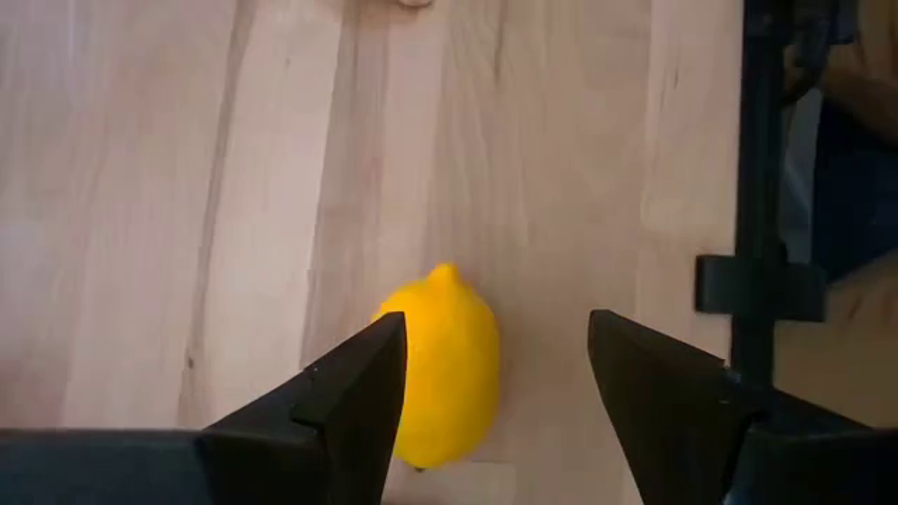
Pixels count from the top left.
**How far is the lemon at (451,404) from where the picture was taken? Round it.**
About 15 centimetres.

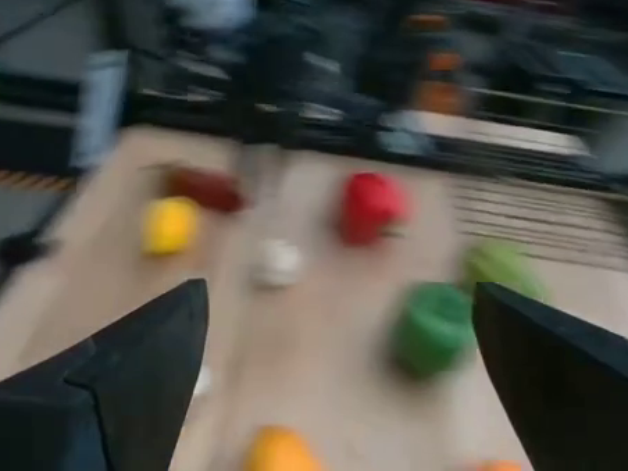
**How far is the red pepper at (374,197) from where the picture was taken? Round it.**
About 50 centimetres.

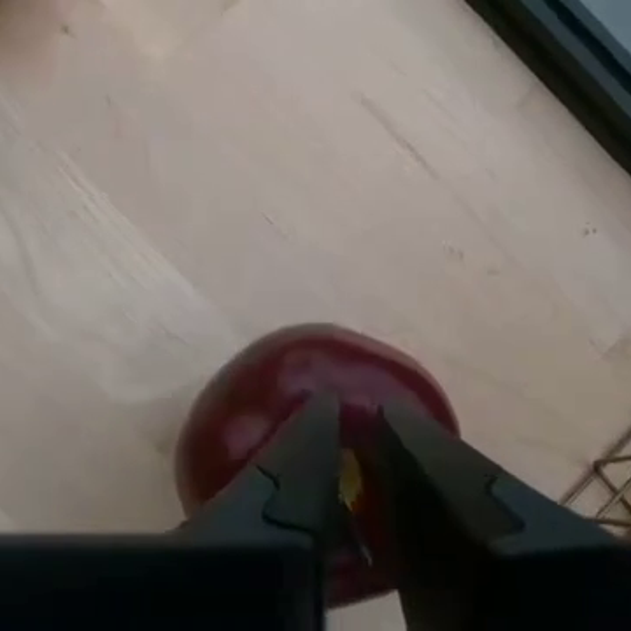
**How far is the dark red apple from where the picture was taken? Round it.**
About 13 centimetres.

